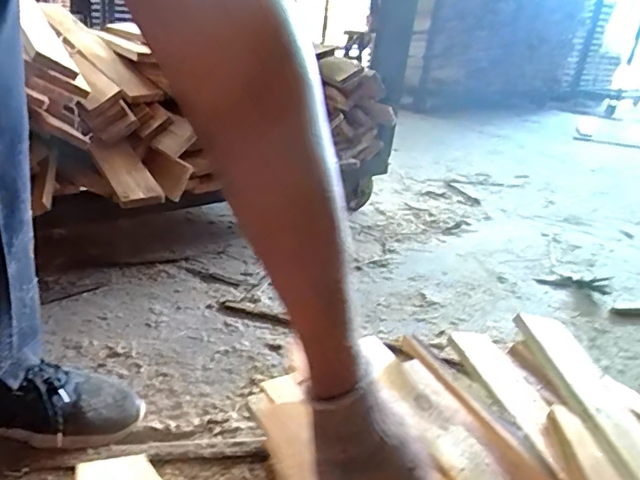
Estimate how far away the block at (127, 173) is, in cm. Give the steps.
Opposite edges: (95, 139), (141, 206)
Real span: about 12.8 cm
Span in pixels = sqrt((141 - 95)^2 + (206 - 139)^2) = 81 px
Focal length: about 510 px
Depth = focal length * real span / span in pixels = 510 * 12.8 / 81 = 80.6 cm
